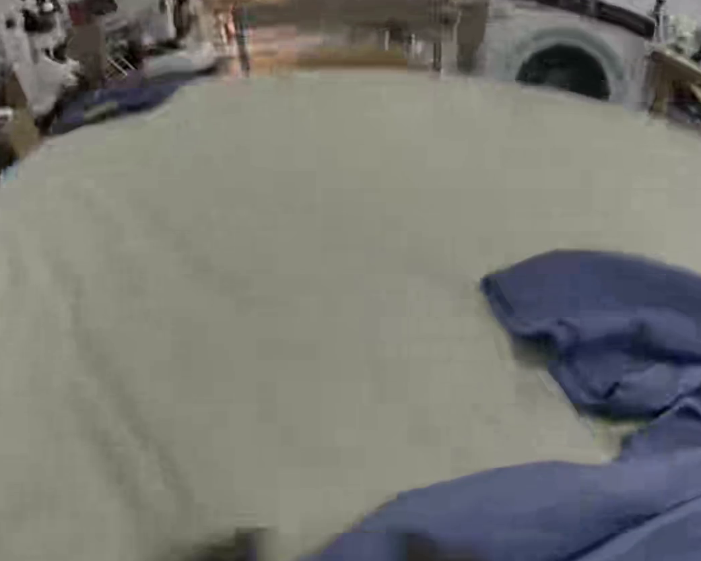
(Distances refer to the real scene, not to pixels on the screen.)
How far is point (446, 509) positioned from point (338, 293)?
0.561 ft

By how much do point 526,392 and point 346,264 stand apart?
0.509 ft

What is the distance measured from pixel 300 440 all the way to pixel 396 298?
0.119 metres

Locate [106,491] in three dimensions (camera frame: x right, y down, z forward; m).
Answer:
(-0.138, 0.113, 0.162)

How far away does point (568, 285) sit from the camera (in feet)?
0.804

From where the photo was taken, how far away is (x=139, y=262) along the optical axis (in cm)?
29.9

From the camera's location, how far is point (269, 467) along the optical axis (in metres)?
0.178

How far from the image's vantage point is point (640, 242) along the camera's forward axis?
33.1 centimetres

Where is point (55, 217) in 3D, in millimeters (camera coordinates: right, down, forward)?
(-352, -96, 377)

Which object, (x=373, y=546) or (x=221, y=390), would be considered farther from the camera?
(x=221, y=390)

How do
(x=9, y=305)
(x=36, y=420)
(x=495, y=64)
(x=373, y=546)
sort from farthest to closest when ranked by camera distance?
(x=495, y=64), (x=9, y=305), (x=36, y=420), (x=373, y=546)

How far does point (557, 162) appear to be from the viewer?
44.2 centimetres

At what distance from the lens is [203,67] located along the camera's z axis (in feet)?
9.824

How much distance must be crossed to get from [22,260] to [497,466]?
0.479m

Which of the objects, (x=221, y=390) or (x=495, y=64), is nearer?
(x=221, y=390)

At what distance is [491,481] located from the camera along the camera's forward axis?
0.124 meters

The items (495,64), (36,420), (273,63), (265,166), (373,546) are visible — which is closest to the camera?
(373,546)

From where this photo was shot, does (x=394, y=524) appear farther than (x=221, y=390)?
No

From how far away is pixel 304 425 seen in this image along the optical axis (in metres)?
0.196

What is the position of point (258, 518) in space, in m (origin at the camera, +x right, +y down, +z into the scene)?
(-0.044, 0.115, 0.158)

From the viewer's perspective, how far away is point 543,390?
0.211 m

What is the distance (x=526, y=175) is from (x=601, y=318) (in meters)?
0.236

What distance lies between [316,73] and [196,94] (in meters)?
0.244
